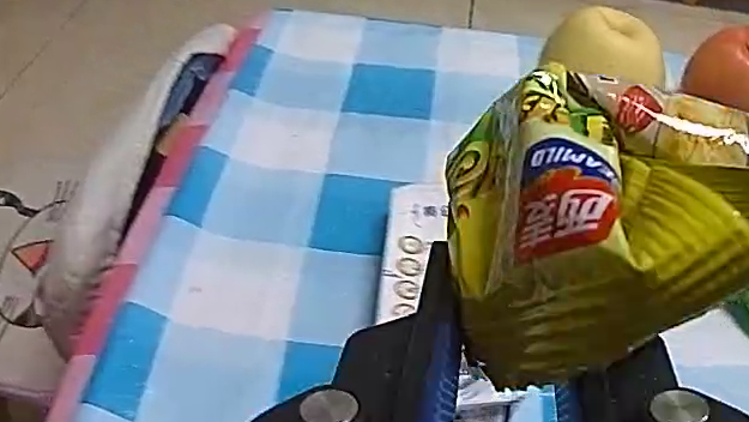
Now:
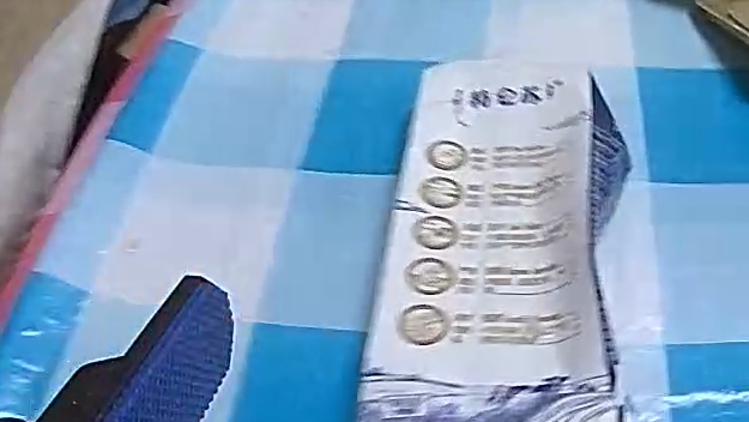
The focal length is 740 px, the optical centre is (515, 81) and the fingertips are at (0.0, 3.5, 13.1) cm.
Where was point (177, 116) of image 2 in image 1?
[216, 203]
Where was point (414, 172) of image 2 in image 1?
[392, 254]
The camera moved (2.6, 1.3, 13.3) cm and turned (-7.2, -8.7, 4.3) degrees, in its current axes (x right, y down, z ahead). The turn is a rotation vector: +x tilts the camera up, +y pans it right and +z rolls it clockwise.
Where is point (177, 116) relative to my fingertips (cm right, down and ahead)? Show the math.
Match in image 1: (216, 203)
Lens distortion: large, but it mostly cancels out here
Without the rotation = (216, 203) rotated by (7.2, 8.7, -4.3) degrees = (349, 122)
Disparity in x = 349 - 177 = 172 px
Pixels from centre = 349 - 515 = -166 px
Depth = (focal length * move right - pixels from centre * move ahead) / disparity = (740 * 2.6 - (-166) * 13.3) / 172 = (1924 - (-2207.8)) / 172 = 4131.8 / 172 = 24.0 cm
Right of the camera ≈ -11.9 cm
Down from the camera ≈ 1.2 cm
From the fingertips = (right, down, depth) - fingertips = (-11.9, 1.2, 24.0) - (0.0, 3.5, 13.1) = (-11.9, -2.3, 10.9) cm
Between the fingers? no
